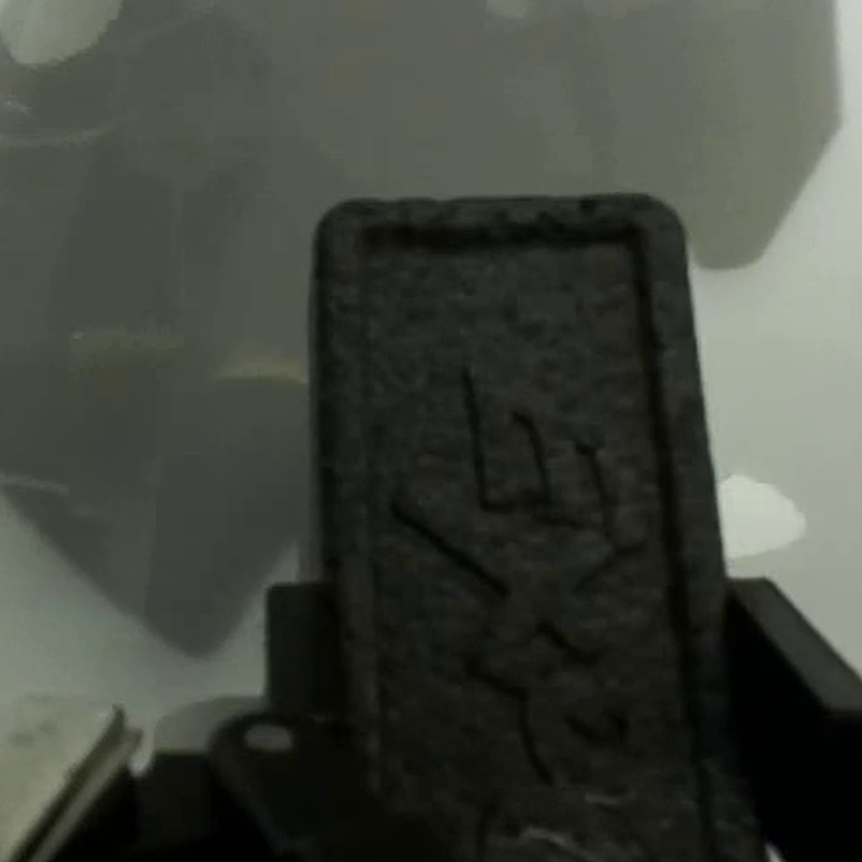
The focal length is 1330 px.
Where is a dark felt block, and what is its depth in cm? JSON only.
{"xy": [513, 448], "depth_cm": 15.3}
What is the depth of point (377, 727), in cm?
14.4
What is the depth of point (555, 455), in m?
0.153
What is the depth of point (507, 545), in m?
0.149
